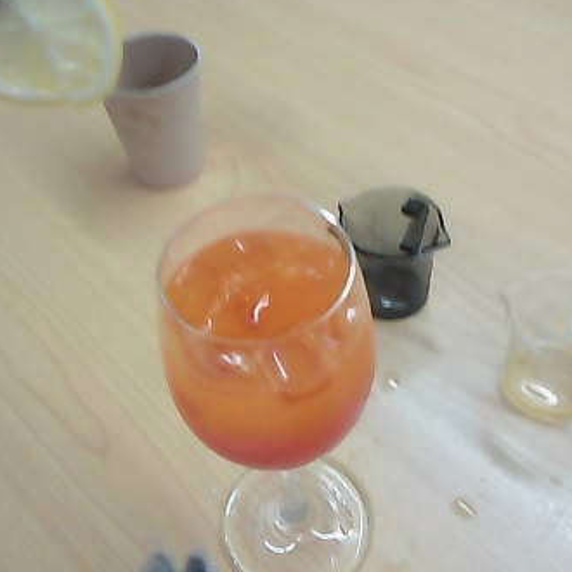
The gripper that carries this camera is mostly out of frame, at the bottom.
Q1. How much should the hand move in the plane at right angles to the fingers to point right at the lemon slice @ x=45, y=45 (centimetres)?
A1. 5.5 centimetres to the left, then 1.6 centimetres up

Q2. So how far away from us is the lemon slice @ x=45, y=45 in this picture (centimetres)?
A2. 22.9 centimetres

